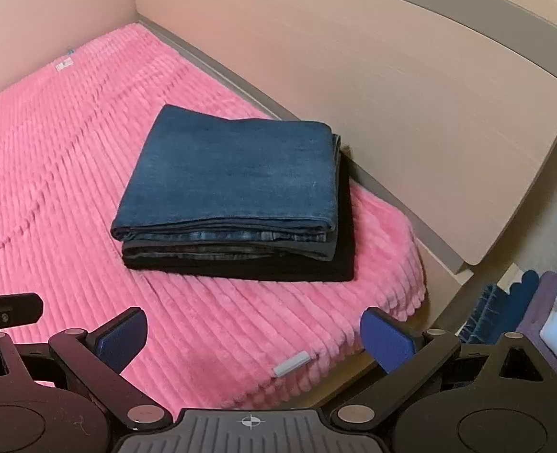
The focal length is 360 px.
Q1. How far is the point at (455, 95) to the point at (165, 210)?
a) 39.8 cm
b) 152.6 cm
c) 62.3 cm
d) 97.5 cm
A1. a

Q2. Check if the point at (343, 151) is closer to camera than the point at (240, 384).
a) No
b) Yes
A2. a

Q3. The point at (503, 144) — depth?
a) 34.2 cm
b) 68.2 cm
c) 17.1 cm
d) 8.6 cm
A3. a

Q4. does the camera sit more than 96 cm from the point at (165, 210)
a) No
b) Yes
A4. a

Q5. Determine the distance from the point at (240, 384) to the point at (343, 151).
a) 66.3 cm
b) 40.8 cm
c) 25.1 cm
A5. b

